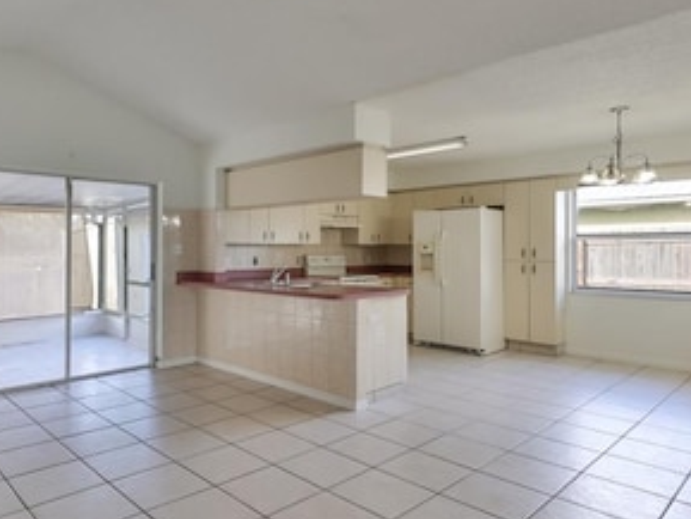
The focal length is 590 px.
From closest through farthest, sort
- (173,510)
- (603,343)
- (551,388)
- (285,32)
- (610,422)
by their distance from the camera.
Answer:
(173,510), (285,32), (610,422), (551,388), (603,343)

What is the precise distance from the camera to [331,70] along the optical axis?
161 inches

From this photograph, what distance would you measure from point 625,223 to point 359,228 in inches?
119

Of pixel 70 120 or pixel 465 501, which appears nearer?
pixel 465 501

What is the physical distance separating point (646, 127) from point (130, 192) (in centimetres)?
513

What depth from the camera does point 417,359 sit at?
677 centimetres

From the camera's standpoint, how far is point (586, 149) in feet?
20.6

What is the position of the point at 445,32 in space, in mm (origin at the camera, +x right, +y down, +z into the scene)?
(589, -1371, 3401)

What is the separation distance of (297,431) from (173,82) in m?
2.99

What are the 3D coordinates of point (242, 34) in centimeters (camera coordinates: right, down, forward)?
(-72, -156, 383)

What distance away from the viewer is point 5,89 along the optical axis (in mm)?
4809

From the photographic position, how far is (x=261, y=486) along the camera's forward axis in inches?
134

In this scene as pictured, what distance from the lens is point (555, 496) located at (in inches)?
133

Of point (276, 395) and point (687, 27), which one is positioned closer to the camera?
point (687, 27)

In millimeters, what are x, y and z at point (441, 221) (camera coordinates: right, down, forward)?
(1108, -512, 7141)

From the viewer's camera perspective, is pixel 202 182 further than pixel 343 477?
Yes

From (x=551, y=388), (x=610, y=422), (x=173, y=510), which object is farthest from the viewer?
(x=551, y=388)

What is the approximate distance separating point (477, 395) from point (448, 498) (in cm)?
205

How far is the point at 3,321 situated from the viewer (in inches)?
266

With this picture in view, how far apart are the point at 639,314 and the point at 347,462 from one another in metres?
4.16

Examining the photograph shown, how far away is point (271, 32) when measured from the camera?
12.2 ft

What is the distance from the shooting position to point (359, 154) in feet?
15.5

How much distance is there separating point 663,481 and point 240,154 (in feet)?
14.0
